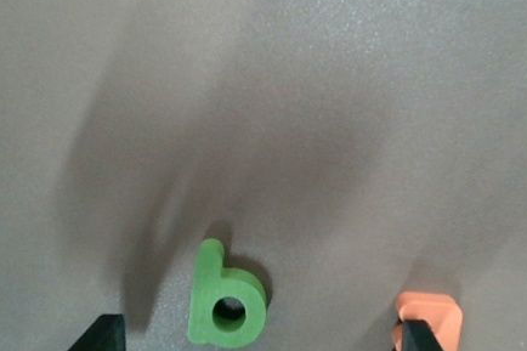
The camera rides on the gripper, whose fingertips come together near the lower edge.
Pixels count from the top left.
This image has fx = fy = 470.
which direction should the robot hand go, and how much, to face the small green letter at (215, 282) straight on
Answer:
Shift it 14 millimetres to the left and 27 millimetres up.
